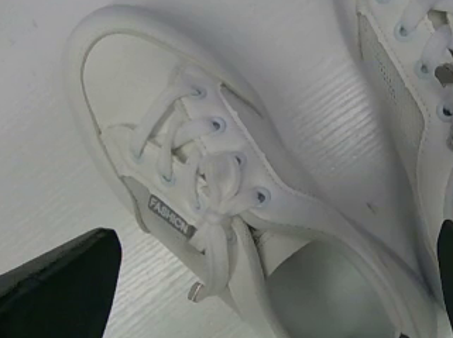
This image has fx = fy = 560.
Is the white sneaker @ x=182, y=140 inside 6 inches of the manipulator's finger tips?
Yes.
